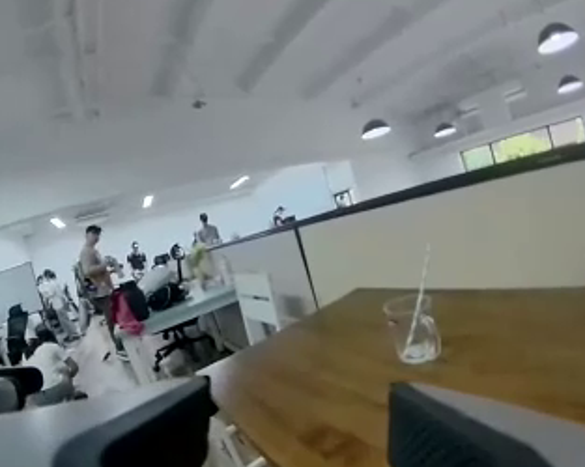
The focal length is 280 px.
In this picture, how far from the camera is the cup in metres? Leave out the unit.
0.41

